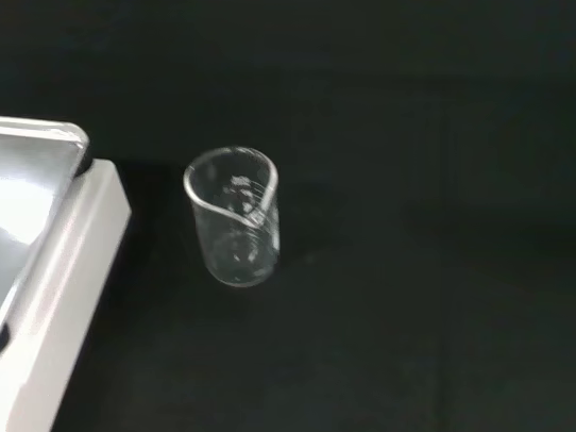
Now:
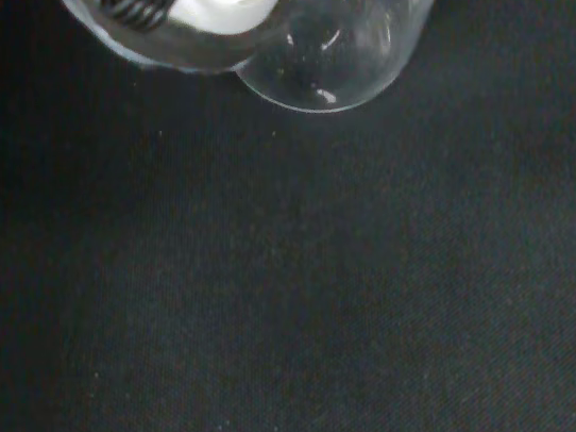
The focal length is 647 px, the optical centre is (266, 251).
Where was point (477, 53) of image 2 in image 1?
[292, 299]
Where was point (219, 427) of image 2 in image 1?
[149, 420]
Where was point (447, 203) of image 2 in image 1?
[259, 355]
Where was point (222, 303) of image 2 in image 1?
[163, 378]
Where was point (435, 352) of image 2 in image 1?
[235, 409]
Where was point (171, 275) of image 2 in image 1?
[148, 365]
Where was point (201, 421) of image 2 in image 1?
[143, 417]
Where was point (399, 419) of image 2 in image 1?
[213, 429]
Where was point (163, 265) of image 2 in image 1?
[146, 361]
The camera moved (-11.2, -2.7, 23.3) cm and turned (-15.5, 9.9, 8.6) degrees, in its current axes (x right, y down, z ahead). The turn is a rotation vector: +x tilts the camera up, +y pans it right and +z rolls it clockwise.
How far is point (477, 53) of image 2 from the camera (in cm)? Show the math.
In image 1: (292, 299)
Lens distortion: small
Corrected for the turn = (292, 299) rotated by (15.5, -9.9, -8.6) degrees = (173, 126)
Disparity in x = 173 - 477 = -304 px
Pixels from centre = 173 - 266 = -93 px
Depth = (focal length × move right - pixels from centre × move ahead) / disparity = (647 × (-11.2) - (-93) × 23.3) / (-304) = (-7246.4 - (-2166.9)) / (-304) = -5079.5 / (-304) = 16.7 cm
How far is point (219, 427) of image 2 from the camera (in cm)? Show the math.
In image 1: (149, 420)
Lens distortion: small
Corrected for the turn = (149, 420) rotated by (15.5, -9.9, -8.6) degrees = (49, 269)
Disparity in x = 49 - 219 = -170 px
Pixels from centre = 49 - 266 = -217 px
Depth = (focal length × move right - pixels from centre × move ahead) / disparity = (647 × (-11.2) - (-217) × 23.3) / (-170) = (-7246.4 - (-5056.1)) / (-170) = -2190.3 / (-170) = 12.9 cm
